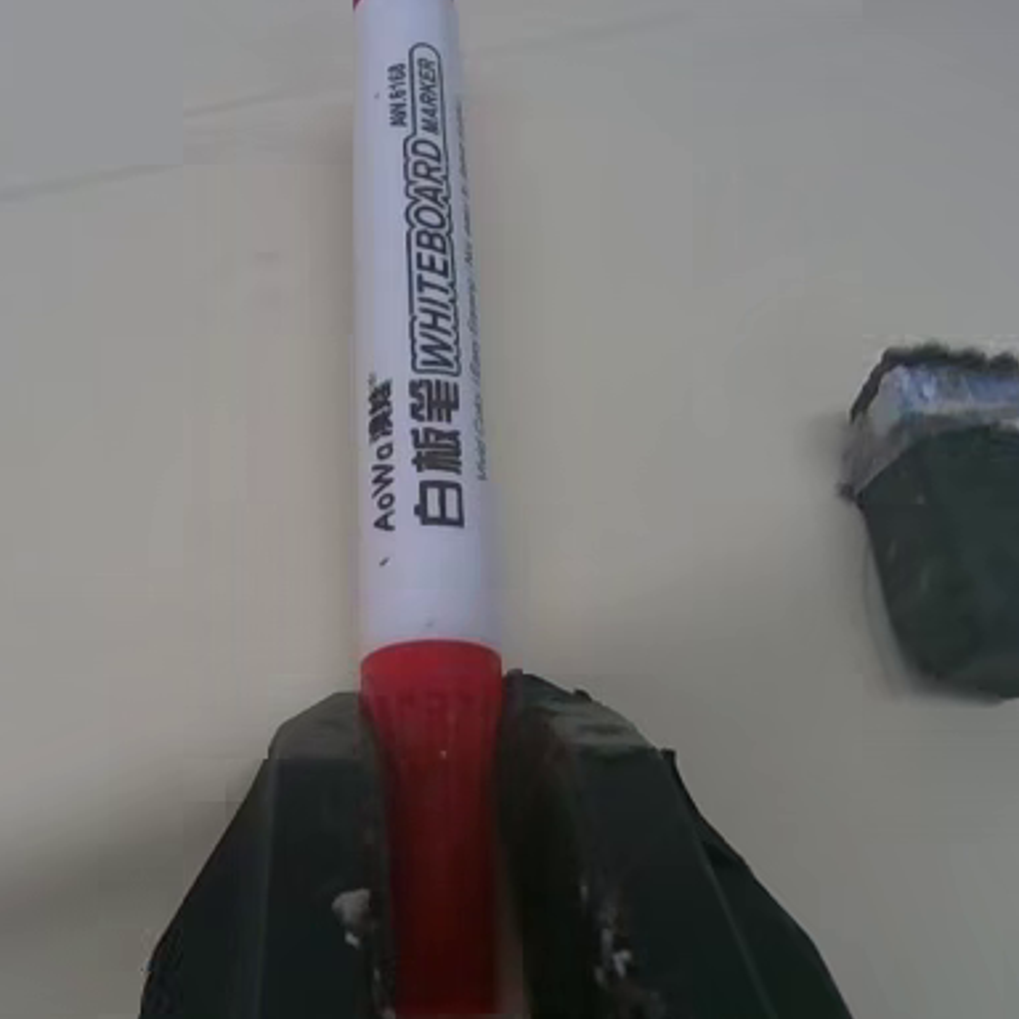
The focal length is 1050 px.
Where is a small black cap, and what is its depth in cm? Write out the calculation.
Location: (977, 521)
Edges: (915, 347), (1014, 697)
Size in the image = √((1014 − 915)² + (697 − 347)²) = 364 px
Real size ≈ 3.9 cm
Depth = focal length × real size ÷ size in the image = 1050 × 3.9 ÷ 364 = 11.2 cm
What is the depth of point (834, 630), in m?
0.12
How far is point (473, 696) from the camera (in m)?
0.09
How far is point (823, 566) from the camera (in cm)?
11.9
